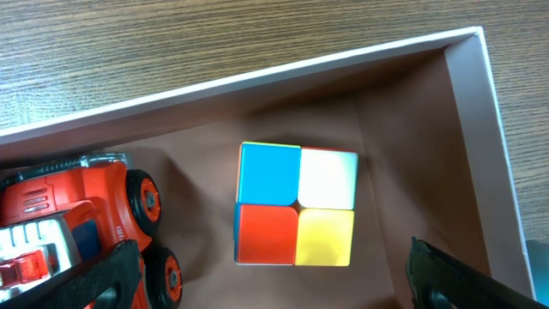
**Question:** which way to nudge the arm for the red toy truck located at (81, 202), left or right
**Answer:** left

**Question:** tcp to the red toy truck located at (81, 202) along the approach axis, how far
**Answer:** ~1.8 cm

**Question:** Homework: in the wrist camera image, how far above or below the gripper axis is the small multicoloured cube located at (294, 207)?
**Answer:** up: 0.1 cm

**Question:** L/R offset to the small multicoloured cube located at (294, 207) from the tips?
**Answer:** right: 0.9 cm

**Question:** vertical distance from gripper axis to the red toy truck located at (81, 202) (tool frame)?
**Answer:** up: 0.7 cm

